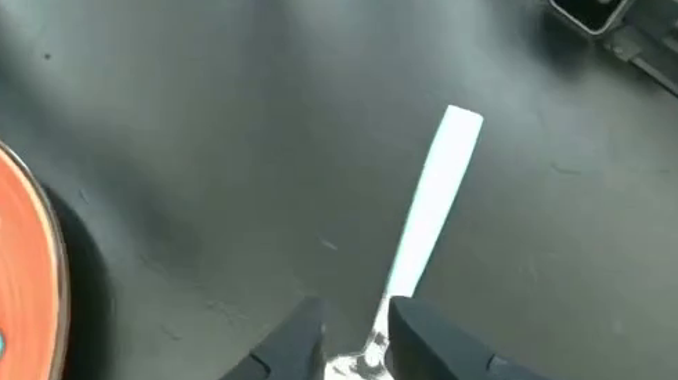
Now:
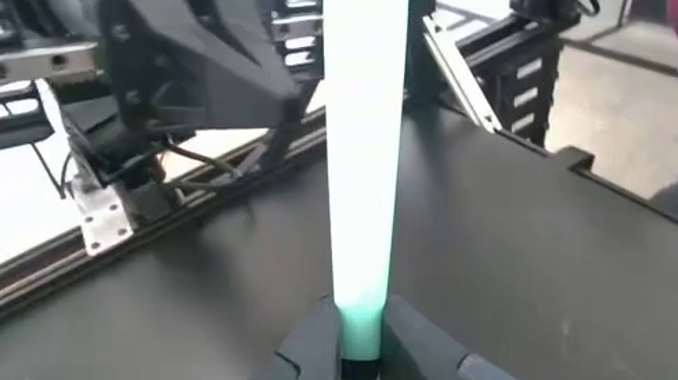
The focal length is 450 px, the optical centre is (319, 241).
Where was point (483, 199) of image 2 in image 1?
out of view
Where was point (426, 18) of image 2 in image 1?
out of view
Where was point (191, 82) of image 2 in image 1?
out of view
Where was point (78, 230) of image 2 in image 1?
out of view
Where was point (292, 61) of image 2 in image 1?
out of view
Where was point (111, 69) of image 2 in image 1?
out of view
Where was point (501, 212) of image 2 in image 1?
out of view
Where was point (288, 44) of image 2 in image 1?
out of view
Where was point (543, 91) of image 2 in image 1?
out of view
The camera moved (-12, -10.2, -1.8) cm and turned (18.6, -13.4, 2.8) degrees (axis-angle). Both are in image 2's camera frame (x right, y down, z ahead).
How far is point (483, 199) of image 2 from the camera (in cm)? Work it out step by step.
In image 1: out of view, so can't triangulate
Depth by eye ≈ 42.9 cm
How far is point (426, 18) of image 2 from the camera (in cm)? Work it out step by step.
In image 1: out of view, so can't triangulate
Depth by eye ≈ 51.2 cm
